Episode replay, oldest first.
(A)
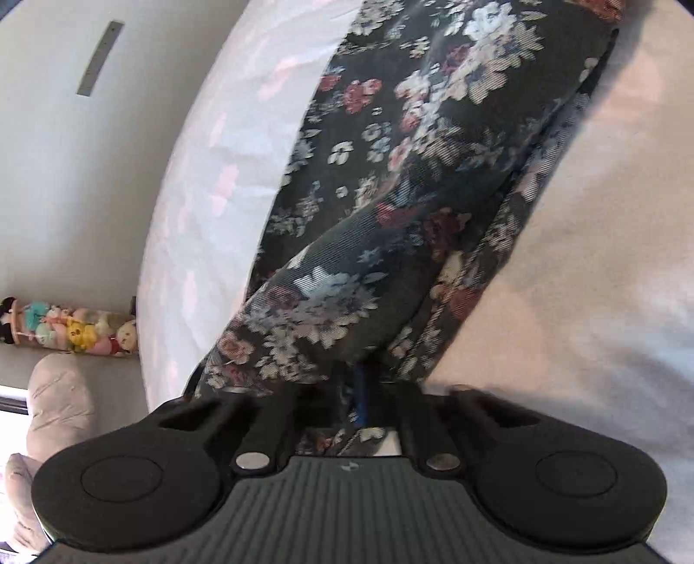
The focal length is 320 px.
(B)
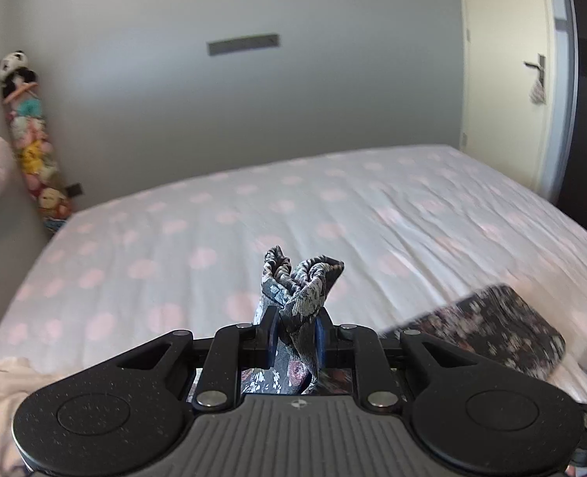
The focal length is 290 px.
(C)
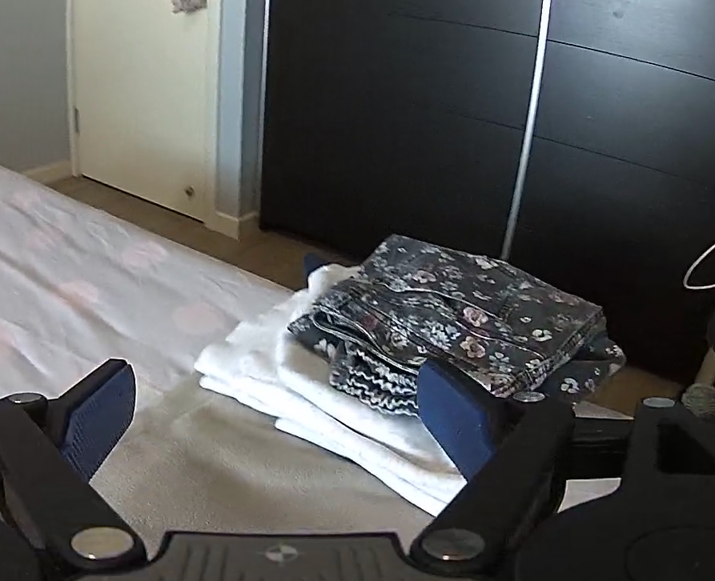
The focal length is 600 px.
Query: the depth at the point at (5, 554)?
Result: about 54 millimeters
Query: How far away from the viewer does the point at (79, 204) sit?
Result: about 931 millimeters
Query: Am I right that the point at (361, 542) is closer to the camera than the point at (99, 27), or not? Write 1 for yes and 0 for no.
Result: 1
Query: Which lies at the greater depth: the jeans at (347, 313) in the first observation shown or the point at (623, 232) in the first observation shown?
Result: the jeans at (347, 313) in the first observation shown
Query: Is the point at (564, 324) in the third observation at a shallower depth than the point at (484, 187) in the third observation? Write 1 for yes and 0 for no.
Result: 1
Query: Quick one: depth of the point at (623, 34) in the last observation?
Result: about 1144 millimeters
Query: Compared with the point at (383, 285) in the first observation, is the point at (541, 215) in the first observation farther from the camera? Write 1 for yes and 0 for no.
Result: 0
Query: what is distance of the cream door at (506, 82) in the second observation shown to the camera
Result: about 1413 millimeters
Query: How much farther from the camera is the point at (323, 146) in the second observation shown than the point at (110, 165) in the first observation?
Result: 621 millimeters
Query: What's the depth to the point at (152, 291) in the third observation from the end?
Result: about 644 millimeters
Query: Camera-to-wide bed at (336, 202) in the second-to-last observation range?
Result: about 735 millimeters
